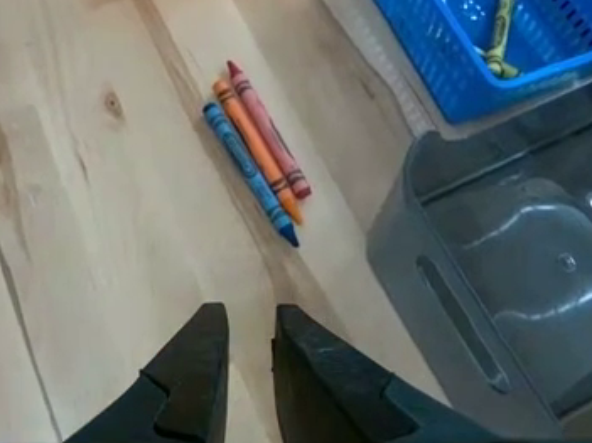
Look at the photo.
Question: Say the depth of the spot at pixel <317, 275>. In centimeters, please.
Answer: 27.8 cm from the camera.

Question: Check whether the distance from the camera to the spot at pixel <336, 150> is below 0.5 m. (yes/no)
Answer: Yes.

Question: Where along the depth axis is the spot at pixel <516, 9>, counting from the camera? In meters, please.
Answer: Roughly 0.359 m.

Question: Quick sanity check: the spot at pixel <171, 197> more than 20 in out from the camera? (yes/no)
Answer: No.

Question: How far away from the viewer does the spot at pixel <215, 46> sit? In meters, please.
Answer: The camera is 0.319 m from the spot at pixel <215, 46>.

